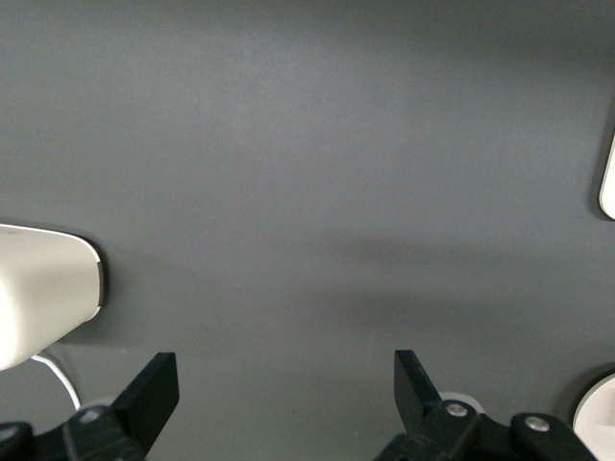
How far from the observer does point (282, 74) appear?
479mm

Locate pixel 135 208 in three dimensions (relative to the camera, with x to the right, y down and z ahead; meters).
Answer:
(-0.250, -0.037, 0.529)

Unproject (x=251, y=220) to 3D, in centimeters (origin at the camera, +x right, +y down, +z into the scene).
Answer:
(-8.3, -2.0, 52.3)

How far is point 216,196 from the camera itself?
519mm

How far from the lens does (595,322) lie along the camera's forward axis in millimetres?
528

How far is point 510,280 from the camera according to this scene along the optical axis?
521mm

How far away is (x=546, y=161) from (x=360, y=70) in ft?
0.886

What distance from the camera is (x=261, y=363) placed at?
1.876 ft

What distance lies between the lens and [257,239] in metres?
0.529

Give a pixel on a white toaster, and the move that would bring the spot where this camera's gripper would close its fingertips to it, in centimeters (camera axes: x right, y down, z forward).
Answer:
(39, 303), offset (-30.0, 1.7, 25.9)

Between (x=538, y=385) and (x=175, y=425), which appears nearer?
(x=538, y=385)

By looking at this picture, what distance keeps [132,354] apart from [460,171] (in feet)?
1.835

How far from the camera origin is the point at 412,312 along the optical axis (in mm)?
540

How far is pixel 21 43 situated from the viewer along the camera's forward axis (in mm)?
490

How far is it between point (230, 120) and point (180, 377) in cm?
40.2

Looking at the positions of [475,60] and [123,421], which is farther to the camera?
[475,60]

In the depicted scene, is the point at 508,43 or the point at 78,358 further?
the point at 78,358

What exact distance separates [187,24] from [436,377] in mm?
604
